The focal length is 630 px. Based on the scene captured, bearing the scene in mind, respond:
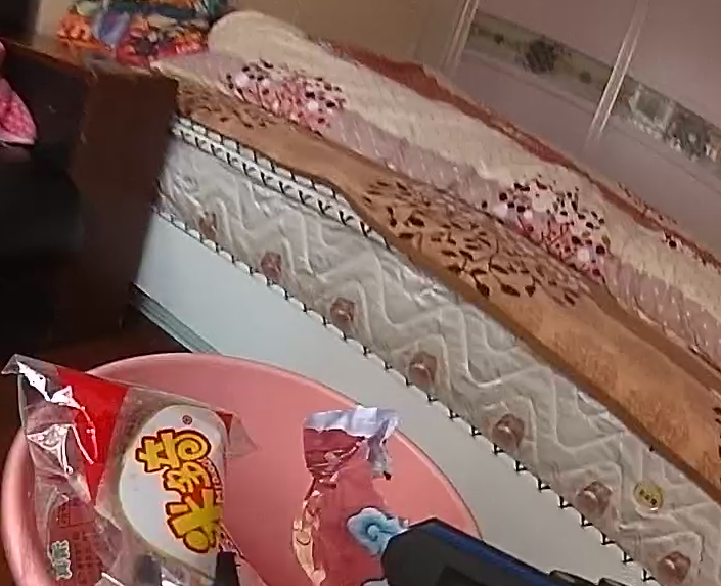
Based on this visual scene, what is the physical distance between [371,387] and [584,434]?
341 millimetres

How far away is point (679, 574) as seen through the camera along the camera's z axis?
73.1 centimetres

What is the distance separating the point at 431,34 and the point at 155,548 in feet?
10.036

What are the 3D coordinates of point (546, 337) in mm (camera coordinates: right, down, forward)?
(248, 50, 811)

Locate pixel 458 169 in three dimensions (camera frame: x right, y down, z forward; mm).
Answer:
(188, -230, 1148)

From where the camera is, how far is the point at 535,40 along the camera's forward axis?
2942mm

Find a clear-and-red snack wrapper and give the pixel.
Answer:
(124, 485)

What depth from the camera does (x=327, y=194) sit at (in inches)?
38.10

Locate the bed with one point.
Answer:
(448,233)

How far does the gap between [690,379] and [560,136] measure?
2.366 m

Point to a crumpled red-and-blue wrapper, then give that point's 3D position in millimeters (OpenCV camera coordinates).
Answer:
(349, 531), at (-2, 76, 193)

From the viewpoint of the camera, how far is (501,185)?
1123 millimetres

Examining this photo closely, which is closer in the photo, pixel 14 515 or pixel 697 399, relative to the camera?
pixel 14 515

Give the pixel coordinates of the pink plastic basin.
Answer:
(38, 480)

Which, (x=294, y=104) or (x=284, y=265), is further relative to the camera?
(x=294, y=104)

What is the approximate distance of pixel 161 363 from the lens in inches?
12.55

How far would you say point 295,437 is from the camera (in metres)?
0.357

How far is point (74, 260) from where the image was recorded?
1037 mm

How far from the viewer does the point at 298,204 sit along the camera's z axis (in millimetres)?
1000

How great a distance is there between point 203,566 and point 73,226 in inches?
39.04

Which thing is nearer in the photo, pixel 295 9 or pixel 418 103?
pixel 418 103
